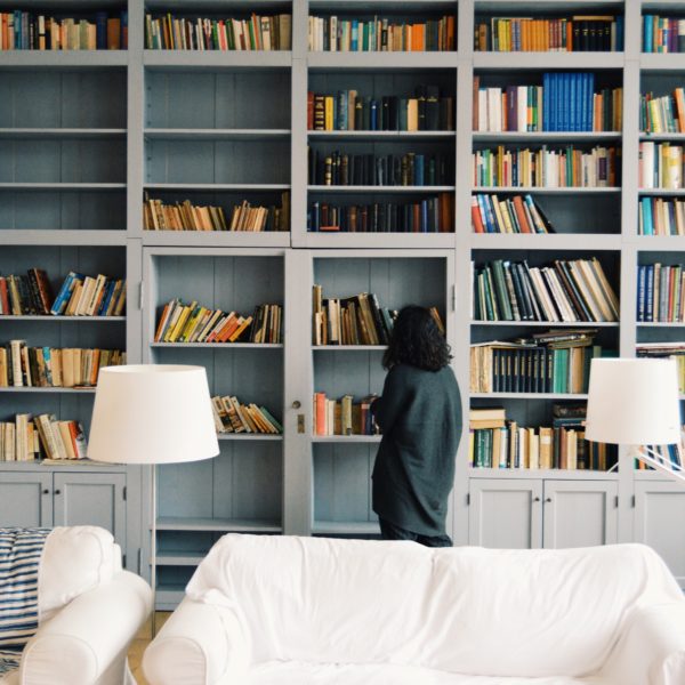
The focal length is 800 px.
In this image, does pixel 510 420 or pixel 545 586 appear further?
pixel 510 420

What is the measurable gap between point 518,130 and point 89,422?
9.30 feet

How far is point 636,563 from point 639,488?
5.13ft

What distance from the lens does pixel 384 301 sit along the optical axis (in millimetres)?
4535

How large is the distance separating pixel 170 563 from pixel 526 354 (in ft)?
7.15

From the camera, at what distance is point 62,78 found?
177 inches

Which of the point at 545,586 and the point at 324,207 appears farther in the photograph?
the point at 324,207

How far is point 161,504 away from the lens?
14.9 feet

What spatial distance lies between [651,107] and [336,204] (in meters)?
1.74

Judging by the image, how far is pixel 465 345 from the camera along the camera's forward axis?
4.18 metres

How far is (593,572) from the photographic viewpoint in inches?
106

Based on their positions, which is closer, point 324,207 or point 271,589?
point 271,589

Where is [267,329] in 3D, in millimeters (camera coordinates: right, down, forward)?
(-404, -71, 4348)

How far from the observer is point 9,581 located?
2.70 meters

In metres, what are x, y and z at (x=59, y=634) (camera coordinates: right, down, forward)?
(-0.81, 0.84, 2.32)

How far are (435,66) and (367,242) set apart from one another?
0.97 metres

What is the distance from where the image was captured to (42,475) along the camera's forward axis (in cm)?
422

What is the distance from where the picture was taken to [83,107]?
14.8 ft

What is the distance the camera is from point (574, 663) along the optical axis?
2.59 m

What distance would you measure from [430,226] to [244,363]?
130 cm

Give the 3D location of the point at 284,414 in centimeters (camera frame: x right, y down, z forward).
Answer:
(-30, 38, 421)
